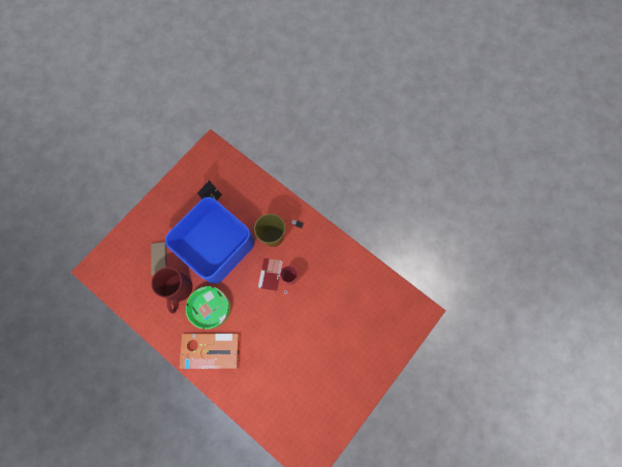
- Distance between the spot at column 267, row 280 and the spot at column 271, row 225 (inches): 6.1 in
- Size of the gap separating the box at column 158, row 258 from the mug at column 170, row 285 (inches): 0.5 in
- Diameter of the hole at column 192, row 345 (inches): 1.2 in
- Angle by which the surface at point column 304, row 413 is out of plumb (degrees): 90 degrees
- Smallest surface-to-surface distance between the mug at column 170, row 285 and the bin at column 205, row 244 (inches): 1.1 in
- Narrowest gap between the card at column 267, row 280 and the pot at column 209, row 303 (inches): 3.4 in
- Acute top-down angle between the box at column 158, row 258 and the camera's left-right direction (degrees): 84 degrees
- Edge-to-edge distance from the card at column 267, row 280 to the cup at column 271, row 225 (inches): 1.4 in
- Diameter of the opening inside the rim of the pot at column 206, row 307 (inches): 4.2 in
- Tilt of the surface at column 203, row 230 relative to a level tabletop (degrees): 0 degrees
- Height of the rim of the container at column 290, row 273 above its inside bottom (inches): 2.0 in
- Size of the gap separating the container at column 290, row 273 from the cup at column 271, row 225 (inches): 2.6 in
